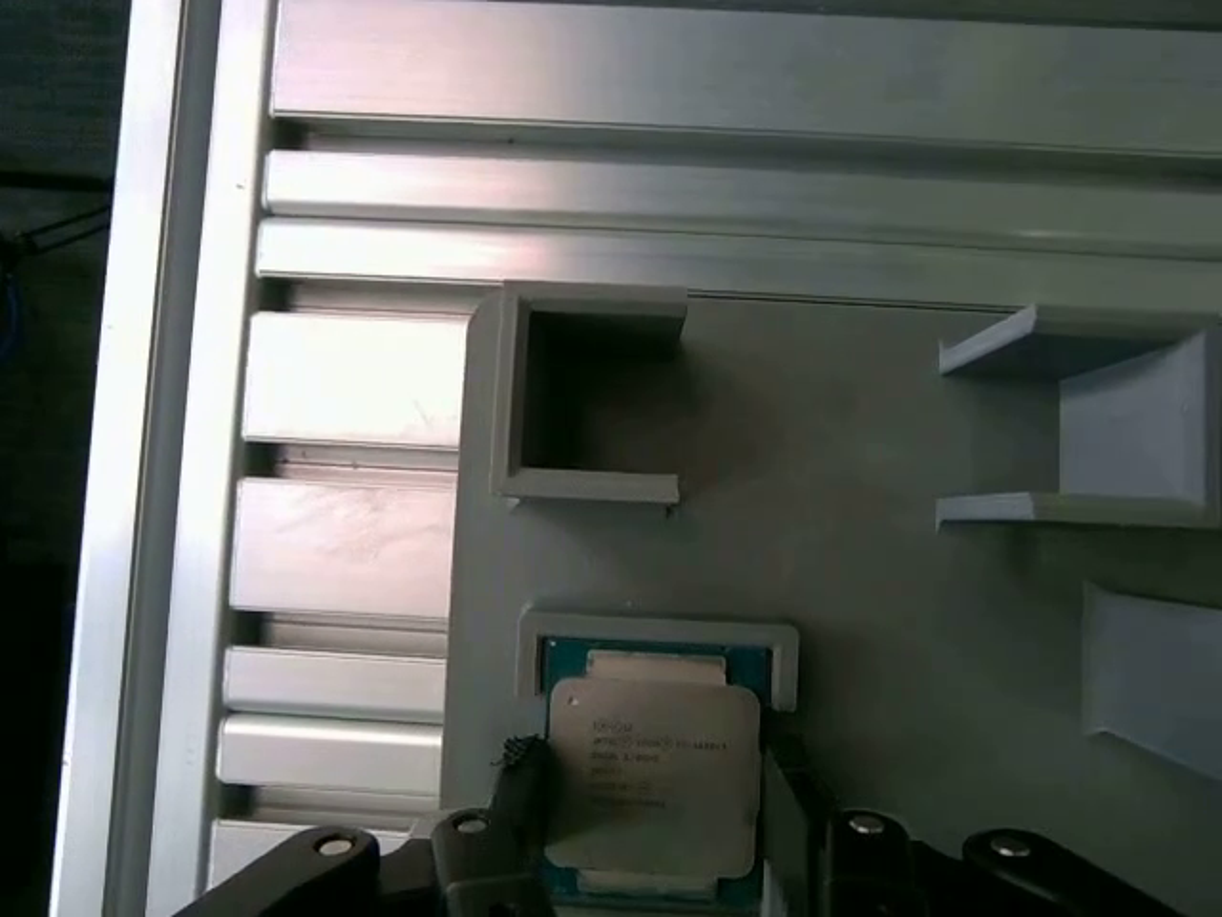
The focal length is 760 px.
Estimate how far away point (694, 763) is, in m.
0.151
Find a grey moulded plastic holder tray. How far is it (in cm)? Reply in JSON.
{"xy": [1135, 377], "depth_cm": 14.4}
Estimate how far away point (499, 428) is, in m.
0.132
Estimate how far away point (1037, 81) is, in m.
0.180
